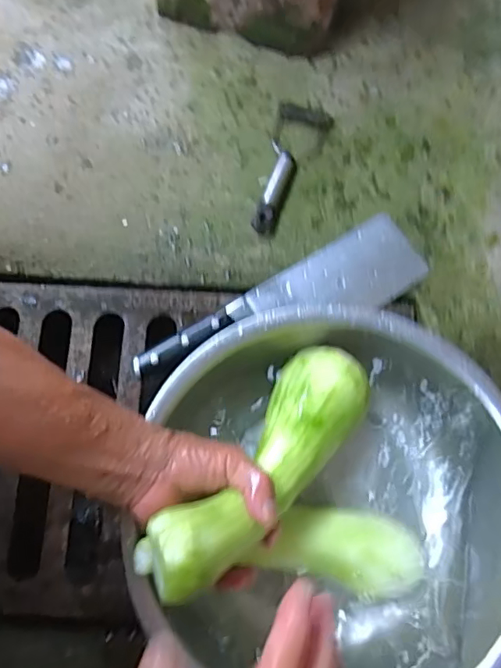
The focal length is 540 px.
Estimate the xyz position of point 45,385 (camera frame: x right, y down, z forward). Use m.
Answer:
(-0.123, 0.031, 0.325)

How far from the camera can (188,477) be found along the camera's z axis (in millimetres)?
375

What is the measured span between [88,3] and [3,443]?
0.569m

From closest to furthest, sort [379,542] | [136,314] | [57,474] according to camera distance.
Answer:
[57,474] → [379,542] → [136,314]

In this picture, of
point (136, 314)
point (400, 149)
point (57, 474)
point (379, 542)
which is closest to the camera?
point (57, 474)

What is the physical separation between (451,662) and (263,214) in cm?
41.6

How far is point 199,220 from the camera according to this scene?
56.8cm

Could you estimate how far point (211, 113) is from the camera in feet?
1.980

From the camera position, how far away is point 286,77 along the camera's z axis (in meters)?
0.625

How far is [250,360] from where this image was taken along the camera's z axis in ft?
1.551

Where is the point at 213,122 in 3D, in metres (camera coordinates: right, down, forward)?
(-0.041, -0.237, 0.600)

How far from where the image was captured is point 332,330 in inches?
17.80

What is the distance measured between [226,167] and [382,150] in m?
0.173

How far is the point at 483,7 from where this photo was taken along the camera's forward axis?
2.116ft

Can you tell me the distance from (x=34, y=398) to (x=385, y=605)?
1.089 feet

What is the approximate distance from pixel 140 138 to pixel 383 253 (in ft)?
0.965

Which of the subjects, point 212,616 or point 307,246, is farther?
point 307,246

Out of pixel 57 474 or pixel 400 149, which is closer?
pixel 57 474

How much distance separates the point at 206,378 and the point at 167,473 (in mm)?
100

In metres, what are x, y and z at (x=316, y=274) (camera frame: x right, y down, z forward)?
(0.067, -0.061, 0.548)

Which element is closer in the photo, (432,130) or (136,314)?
(136,314)

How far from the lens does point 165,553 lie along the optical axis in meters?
0.319

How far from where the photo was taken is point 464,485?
45.2cm
